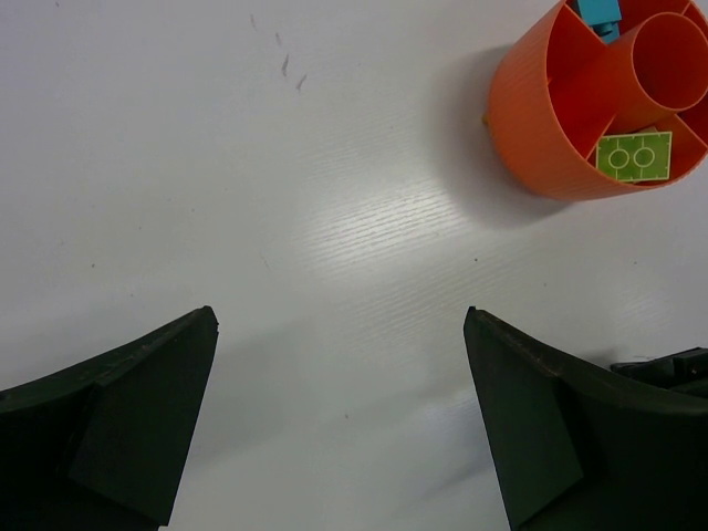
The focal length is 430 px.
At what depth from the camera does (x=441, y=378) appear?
0.353 metres

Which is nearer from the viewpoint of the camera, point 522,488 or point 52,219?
point 522,488

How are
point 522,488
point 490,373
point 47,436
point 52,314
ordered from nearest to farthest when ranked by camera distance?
point 47,436
point 522,488
point 490,373
point 52,314

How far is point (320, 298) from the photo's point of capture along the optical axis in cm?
33.3

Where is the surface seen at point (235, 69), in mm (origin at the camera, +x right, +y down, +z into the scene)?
(-92, -148, 323)

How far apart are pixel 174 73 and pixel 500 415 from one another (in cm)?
31.8

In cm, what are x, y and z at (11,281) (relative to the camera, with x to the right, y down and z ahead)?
(-23.2, 1.0, 28.7)

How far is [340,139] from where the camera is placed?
0.339 meters

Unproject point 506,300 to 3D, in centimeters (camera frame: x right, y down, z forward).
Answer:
(12.6, 2.9, 36.7)

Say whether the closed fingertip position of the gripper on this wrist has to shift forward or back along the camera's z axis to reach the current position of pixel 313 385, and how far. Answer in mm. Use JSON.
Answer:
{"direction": "forward", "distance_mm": 180}

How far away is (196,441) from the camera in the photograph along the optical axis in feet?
1.016

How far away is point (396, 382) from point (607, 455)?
28.6cm

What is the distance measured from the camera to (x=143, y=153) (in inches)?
12.09

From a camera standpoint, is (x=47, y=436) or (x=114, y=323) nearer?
(x=47, y=436)

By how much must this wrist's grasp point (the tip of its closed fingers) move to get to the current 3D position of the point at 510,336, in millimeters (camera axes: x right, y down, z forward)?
(47, 0, -36)

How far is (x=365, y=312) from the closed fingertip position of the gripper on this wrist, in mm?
192

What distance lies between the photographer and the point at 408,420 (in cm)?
34.6

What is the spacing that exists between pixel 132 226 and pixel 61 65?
120mm

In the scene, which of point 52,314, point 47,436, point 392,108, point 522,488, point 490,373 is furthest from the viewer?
point 392,108

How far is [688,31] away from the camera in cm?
27.5

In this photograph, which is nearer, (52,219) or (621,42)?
(621,42)

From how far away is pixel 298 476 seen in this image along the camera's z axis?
0.325m

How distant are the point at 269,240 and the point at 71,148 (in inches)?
5.85

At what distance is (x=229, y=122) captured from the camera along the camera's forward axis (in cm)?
32.1

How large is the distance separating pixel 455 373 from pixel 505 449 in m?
0.250

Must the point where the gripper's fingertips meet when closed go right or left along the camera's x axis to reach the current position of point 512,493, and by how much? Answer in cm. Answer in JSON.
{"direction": "right", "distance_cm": 4.5}

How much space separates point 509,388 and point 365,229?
24.3 cm
